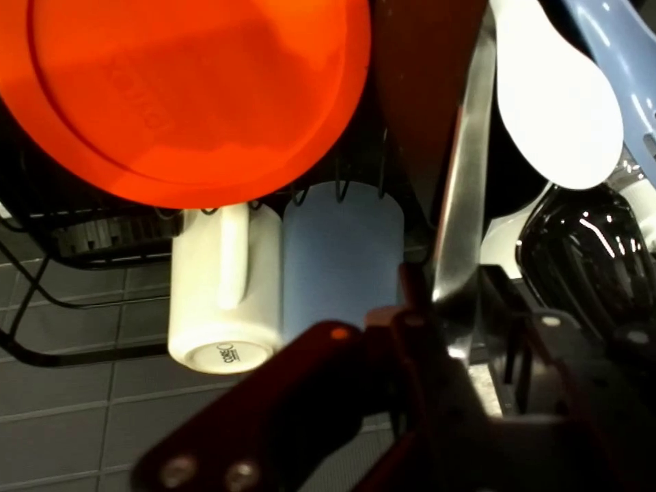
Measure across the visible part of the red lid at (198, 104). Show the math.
Real size ~ 14.9 cm
Edge pixels: (6, 104), (357, 104)
Size in pixels = 357 - 6 = 351 px
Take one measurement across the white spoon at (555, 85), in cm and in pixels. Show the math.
Real size ~ 3.2 cm
Edge pixels: (501, 115), (595, 65)
Size in pixels = sqrt((595 - 501)**2 + (115 - 65)**2) = 106 px
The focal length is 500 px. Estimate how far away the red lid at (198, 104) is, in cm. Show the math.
Distance = focal length * real size / size in pixels = 500 * 14.9 / 351 = 21.2 cm
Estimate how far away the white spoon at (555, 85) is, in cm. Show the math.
Distance = focal length * real size / size in pixels = 500 * 3.2 / 106 = 15.1 cm
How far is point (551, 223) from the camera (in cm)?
18.3
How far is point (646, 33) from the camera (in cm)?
15.4
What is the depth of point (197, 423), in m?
0.089
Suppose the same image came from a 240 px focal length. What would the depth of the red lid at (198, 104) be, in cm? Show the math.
Distance = focal length * real size / size in pixels = 240 * 14.9 / 351 = 10.2 cm
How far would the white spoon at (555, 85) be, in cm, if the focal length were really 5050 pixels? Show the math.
Distance = focal length * real size / size in pixels = 5050 * 3.2 / 106 = 152.5 cm
